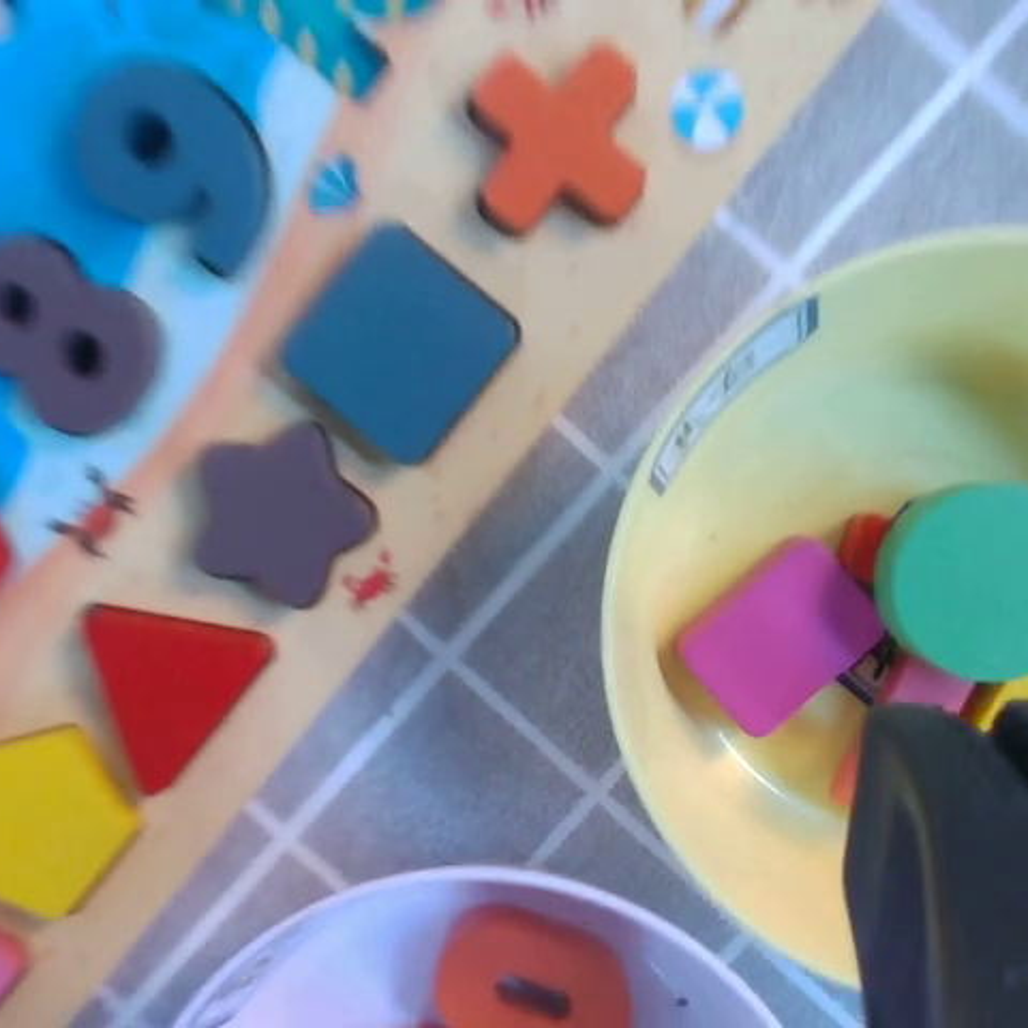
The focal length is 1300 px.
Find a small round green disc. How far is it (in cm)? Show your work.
Pixel: (986, 577)
Edges: (987, 485), (987, 682)
Size in the image = 682 - 485 = 197 px
Actual size ~ 3.3 cm
Distance = focal length * actual size / size in the image = 1300 * 3.3 / 197 = 21.8 cm
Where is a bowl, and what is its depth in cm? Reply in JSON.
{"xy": [973, 354], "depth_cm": 23.2}
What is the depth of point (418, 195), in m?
0.245
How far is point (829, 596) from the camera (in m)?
0.234
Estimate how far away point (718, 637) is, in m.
0.235
